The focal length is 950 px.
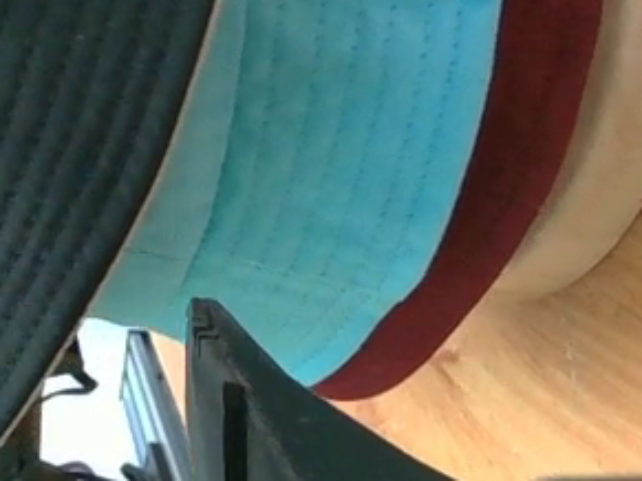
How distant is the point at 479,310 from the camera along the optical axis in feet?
1.065

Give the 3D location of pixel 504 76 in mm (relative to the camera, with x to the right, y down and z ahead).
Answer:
(35, -33, 199)

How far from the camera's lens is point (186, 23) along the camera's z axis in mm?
147

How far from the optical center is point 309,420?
9.7 cm

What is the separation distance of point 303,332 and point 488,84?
0.071 m

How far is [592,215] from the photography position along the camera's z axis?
0.832 ft

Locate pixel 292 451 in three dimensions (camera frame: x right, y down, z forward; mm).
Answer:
(-3, 19, 87)

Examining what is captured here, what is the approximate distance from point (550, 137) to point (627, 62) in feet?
0.133

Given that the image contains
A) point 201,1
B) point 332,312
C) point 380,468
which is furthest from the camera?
point 332,312

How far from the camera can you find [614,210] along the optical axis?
25.3cm

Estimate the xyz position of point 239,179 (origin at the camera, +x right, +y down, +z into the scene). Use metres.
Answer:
(-0.017, -0.013, 0.196)

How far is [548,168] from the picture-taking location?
209mm

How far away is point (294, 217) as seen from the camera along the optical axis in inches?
7.99

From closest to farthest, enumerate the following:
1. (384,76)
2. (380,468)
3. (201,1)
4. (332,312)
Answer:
(380,468)
(201,1)
(384,76)
(332,312)

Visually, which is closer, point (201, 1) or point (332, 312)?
point (201, 1)

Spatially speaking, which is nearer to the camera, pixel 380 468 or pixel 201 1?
pixel 380 468

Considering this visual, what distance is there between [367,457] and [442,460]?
0.260 metres

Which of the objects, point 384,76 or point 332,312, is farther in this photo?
point 332,312

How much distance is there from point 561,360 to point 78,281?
16.5cm

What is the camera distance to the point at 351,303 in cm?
22.0

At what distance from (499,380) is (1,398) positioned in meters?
0.180

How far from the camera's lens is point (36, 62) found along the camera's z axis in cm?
15.3
